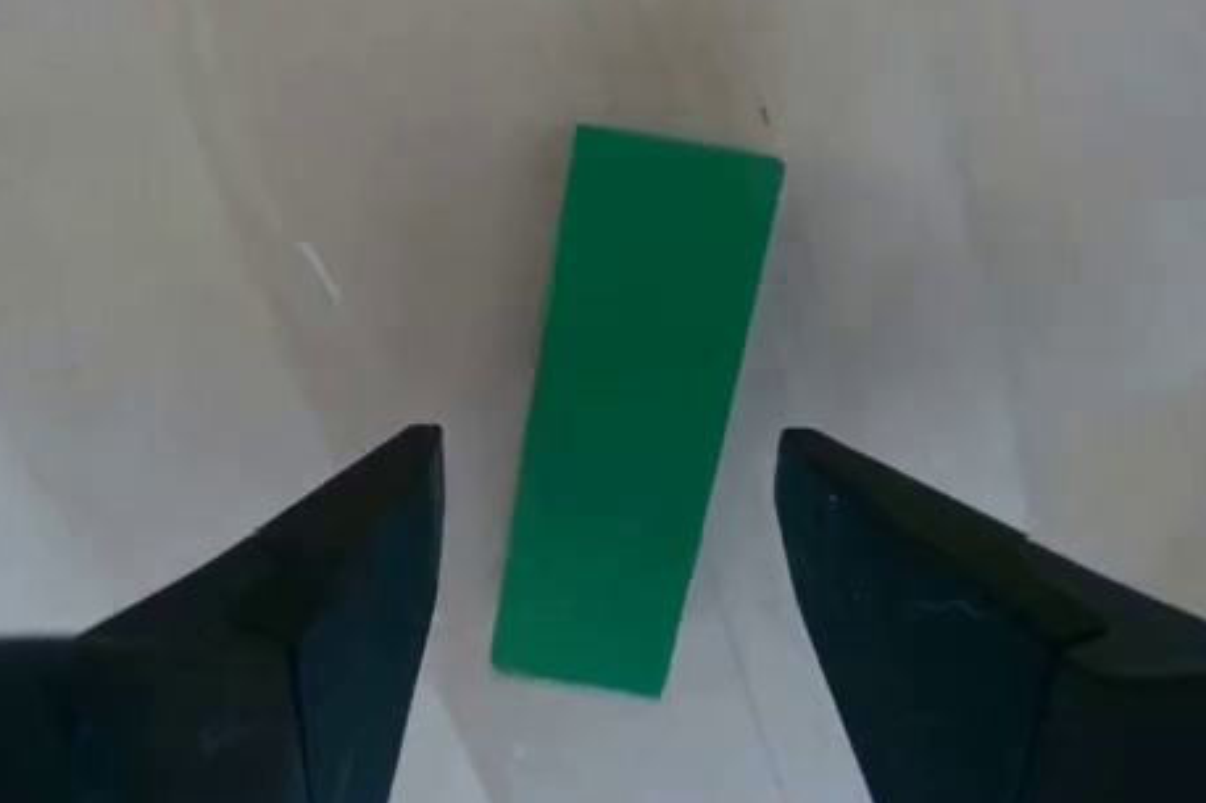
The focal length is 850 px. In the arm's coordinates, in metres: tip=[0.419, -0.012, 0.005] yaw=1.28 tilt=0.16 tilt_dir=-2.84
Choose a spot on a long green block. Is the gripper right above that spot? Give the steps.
Long green block: pixel (643, 404)
Where the gripper would land: (613, 467)
Offset right in the picture ~ 0.003 m
Offset up in the picture ~ 0.009 m
Picture right, in the arm's axes = (cos(yaw), sin(yaw)) = (cos(1.28), sin(1.28)) = (0.287, 0.958)
Picture up, in the arm's axes = (-sin(yaw), cos(yaw)) = (-0.958, 0.287)
Move = offset right * picture right + offset up * picture up = 0.003 * (0.287, 0.958) + 0.009 * (-0.958, 0.287) = (-0.008, 0.005) m
Target = tip + move = (0.419, -0.012) + (-0.008, 0.005) = (0.411, -0.007) m
Length of the move = sqrt((-0.008)**2 + 0.005**2) = 0.009 m
Lined up (within 0.02 m)? 0.009 < 0.02, so yes
